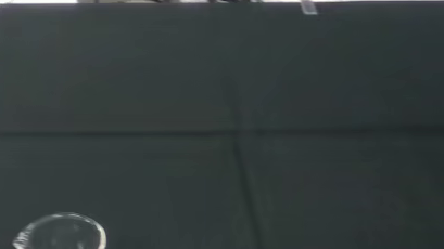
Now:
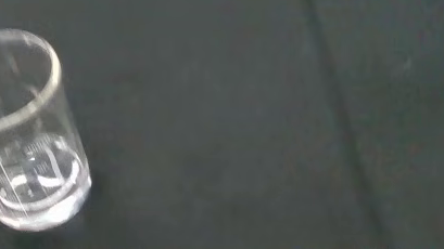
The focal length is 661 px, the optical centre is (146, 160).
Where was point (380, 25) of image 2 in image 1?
[295, 228]
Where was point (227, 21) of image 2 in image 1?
[197, 213]
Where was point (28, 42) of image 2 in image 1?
[82, 221]
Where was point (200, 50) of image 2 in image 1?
[178, 231]
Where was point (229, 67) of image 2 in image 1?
[197, 245]
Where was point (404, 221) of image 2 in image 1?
out of view
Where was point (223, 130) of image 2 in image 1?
out of view
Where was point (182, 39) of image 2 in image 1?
[167, 223]
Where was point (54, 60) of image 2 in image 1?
[99, 234]
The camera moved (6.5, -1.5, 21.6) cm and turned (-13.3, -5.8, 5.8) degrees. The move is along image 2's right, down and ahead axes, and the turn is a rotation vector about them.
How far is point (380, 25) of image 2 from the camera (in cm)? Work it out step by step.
Match in image 1: (295, 228)
Lens distortion: small
Without the rotation = (295, 228) rotated by (13.3, 5.8, -5.8) degrees = (367, 54)
Shift in y = 54 - 25 = 29 px
Pixels from centre = 54 - 160 = -106 px
Depth = (focal length * move down - pixels from centre * move ahead) / shift = (661 * (-1.5) - (-106) * 21.6) / 29 = (-991.5 - (-2289.6)) / 29 = 1298.1 / 29 = 44.8 cm
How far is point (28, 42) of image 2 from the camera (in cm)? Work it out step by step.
Match in image 1: (82, 221)
Lens distortion: small
Without the rotation = (82, 221) rotated by (13.3, 5.8, -5.8) degrees = (148, 70)
Shift in x = 148 - 28 = 120 px
Pixels from centre = 148 - 146 = 2 px
Depth = (focal length * move right - pixels from centre * move ahead) / shift = (661 * 6.5 - 2 * 21.6) / 120 = (4296.5 - 43.2) / 120 = 4253.3 / 120 = 35.4 cm
